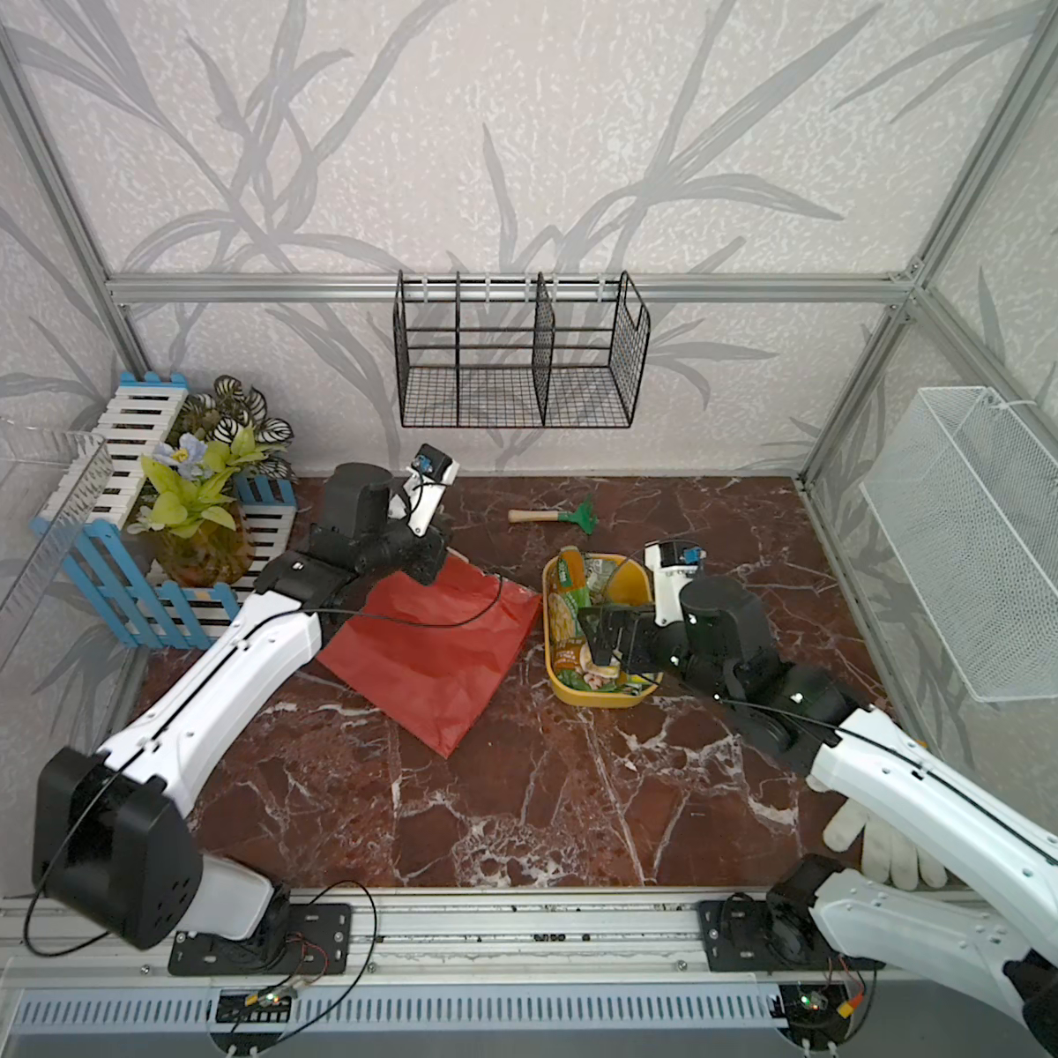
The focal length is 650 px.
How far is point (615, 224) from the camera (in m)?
0.924
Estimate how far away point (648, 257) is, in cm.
95.6
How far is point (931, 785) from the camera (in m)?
0.474
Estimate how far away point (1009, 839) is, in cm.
44.0
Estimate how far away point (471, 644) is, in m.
0.892
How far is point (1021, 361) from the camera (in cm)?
81.0
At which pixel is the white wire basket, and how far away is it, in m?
(1041, 602), 0.630 m
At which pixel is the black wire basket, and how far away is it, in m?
(472, 350), 1.062 m
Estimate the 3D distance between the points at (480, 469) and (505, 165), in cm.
54.4
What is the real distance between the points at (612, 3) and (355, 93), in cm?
31.2
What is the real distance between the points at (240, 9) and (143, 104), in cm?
17.0
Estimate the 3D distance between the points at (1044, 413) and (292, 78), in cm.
98.4
